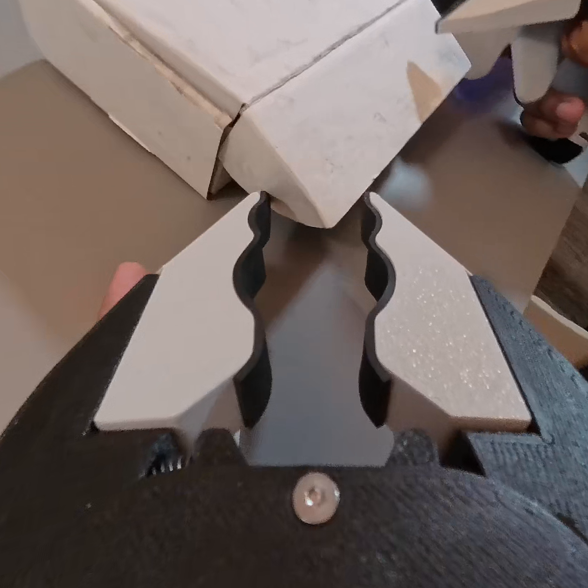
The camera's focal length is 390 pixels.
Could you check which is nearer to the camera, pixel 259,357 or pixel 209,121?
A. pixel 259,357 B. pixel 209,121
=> A
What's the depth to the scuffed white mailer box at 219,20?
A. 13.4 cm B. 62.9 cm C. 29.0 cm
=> A
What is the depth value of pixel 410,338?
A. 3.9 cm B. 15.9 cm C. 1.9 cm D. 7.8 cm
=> D
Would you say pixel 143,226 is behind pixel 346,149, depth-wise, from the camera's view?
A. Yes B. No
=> A
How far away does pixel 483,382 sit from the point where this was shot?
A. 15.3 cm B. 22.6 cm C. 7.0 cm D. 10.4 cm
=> C
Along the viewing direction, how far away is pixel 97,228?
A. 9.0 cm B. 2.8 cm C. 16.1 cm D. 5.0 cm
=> C
